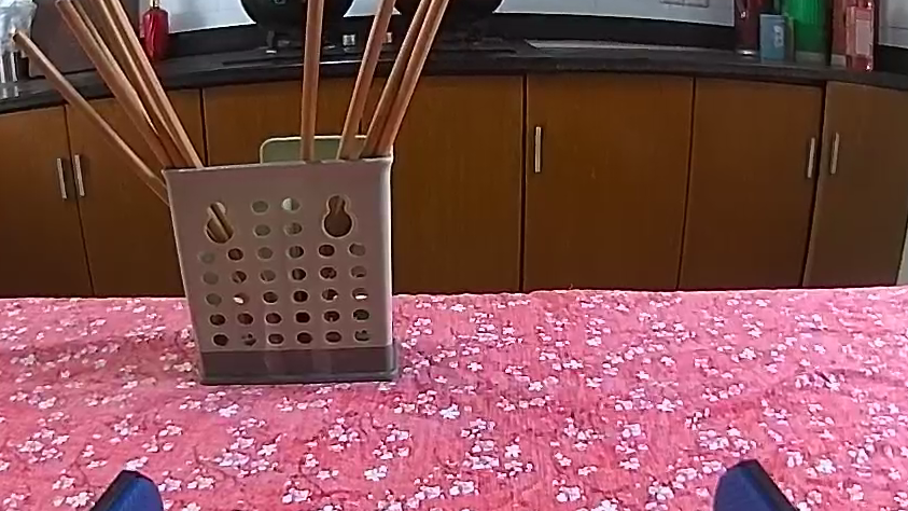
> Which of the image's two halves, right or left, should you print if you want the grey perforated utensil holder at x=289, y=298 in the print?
Left
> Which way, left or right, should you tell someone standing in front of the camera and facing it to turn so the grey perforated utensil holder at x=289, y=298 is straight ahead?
Right
